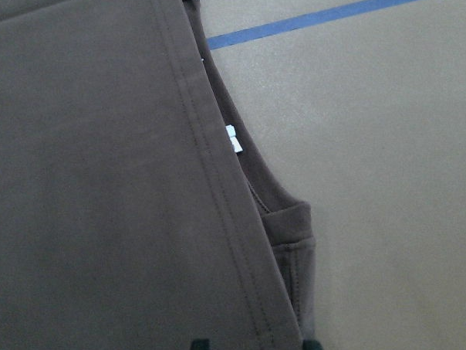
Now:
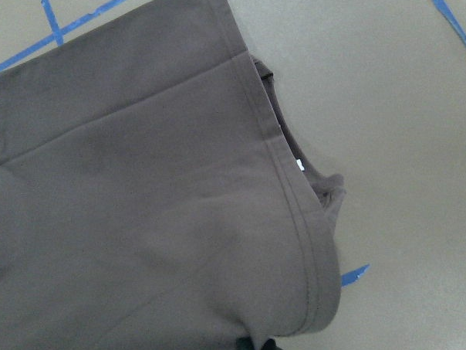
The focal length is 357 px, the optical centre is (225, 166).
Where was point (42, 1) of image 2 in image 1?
out of view
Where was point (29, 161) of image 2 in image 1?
out of view
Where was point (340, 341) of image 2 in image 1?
out of view
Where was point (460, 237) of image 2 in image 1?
out of view
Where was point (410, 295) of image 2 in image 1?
out of view
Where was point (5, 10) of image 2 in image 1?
out of view
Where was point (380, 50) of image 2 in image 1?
out of view
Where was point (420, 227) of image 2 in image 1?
out of view
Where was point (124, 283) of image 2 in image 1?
out of view
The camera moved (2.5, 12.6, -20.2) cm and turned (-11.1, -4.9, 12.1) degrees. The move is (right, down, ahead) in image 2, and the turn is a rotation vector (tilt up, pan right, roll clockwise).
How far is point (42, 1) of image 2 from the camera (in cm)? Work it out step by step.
Match in image 1: out of view, so can't triangulate
Depth ~ 46.1 cm
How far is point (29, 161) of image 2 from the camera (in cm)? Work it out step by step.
Match in image 1: out of view, so can't triangulate
Depth ~ 41.8 cm
